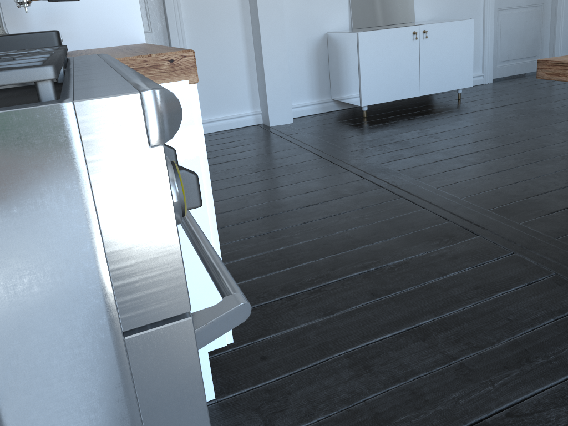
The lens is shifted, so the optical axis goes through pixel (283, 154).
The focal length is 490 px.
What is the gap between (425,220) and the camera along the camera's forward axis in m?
2.16

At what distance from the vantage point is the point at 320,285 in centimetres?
173

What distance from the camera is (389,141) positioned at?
11.3 ft

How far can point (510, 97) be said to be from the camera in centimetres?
452

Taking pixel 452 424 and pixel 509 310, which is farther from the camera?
pixel 509 310

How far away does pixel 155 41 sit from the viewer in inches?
156

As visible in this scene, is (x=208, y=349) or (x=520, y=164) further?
(x=520, y=164)

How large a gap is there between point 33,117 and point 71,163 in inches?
1.5

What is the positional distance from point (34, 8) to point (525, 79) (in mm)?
5146

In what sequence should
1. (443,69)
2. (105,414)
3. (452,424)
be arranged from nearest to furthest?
(105,414)
(452,424)
(443,69)

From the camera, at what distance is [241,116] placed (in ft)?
14.1

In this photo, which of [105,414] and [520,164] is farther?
[520,164]

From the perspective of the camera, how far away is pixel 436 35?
4271 mm

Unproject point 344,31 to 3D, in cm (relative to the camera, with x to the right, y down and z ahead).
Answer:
(75, -152, 600)

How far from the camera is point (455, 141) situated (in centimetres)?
330

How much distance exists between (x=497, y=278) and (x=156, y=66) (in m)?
1.34

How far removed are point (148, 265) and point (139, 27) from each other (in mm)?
1512

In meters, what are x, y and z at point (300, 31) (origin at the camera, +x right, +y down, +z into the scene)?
(0.15, -1.10, 4.37)

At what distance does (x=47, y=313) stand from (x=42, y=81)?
164mm

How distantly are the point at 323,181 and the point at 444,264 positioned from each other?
1.09m

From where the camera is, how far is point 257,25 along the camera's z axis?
406cm

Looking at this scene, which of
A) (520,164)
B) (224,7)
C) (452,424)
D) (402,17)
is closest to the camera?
(452,424)

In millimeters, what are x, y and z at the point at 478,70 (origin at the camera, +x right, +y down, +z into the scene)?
(2098, -904, 5255)
